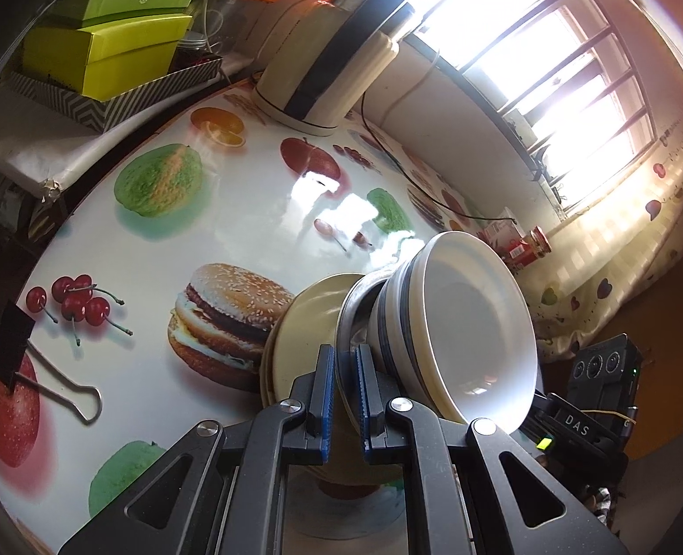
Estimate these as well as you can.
[request] Tell me which of the cream electric kettle near (326, 73) and the red jar near (535, 248) sits nearer to the lens. Tell me briefly.
[reply] The cream electric kettle is closest.
[request] 100 mm: is pixel (471, 467) farther than that from the camera?
[reply] no
[request] Would you say pixel (214, 427) or pixel (327, 119) is farther from the camera? Tell me briefly.
[reply] The more distant is pixel (327, 119).
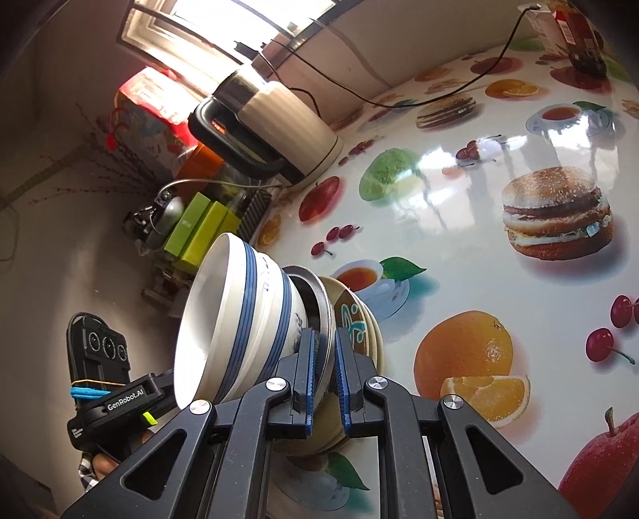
[request] Tell me which of the fruit-printed tablecloth near (459, 223) and the bowls near (228, 315) sits nearer to the lens. Tell me briefly.
[reply] The bowls is closest.
[request] 200 mm: is the plate near (318, 297) farther than that from the camera?
[reply] no
[request] Would you say pixel (302, 458) or pixel (342, 71) is farther from the camera? Tell me briefly.
[reply] The more distant is pixel (342, 71).
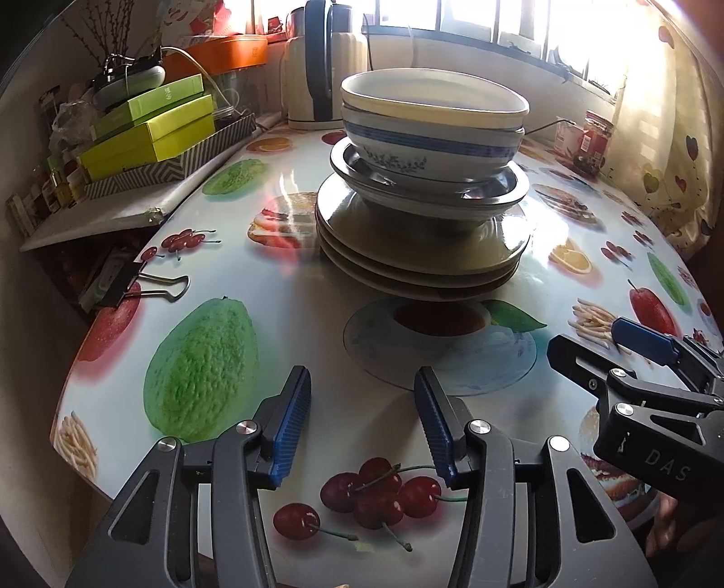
[request] Tell me which of the binder clip near (145, 283) and the steel dish near (498, 190) sits nearer to the lens. Tell me briefly.
[reply] The steel dish is closest.
[request] 130 mm: is pixel (296, 478) farther than that from the camera?
[reply] no
[request] Would you say the cream kettle near (326, 68) or pixel (151, 415) is farther from the camera? Tell me briefly.
[reply] The more distant is the cream kettle near (326, 68).
